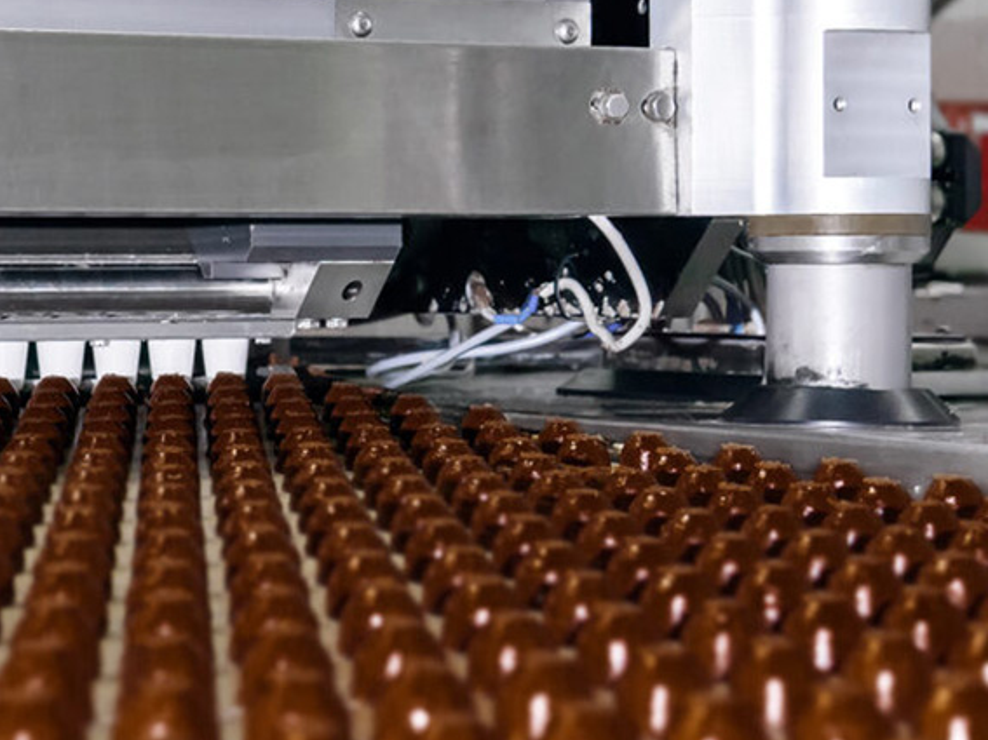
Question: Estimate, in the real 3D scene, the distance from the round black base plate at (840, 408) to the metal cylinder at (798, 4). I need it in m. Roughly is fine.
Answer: 0.3 meters

